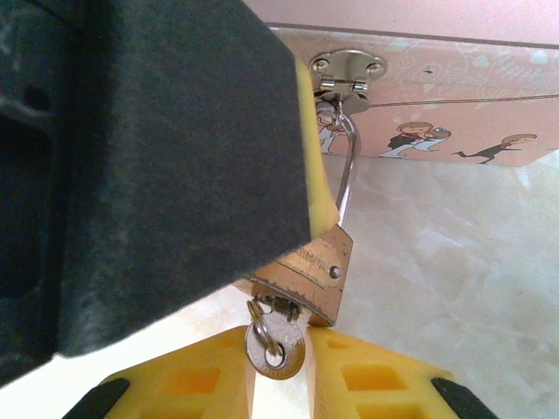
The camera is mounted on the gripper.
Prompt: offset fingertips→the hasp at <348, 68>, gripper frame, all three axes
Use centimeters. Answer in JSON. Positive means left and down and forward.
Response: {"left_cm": -2.1, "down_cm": -6.7, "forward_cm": 4.5}

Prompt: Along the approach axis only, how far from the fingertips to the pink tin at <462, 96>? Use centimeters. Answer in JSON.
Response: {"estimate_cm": 5.5}

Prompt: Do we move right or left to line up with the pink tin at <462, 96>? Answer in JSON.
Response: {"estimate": "right"}

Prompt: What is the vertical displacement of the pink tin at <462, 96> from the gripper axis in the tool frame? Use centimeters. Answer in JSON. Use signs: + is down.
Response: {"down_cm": -5.8}

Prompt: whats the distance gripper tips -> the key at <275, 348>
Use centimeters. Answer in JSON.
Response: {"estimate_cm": 1.5}

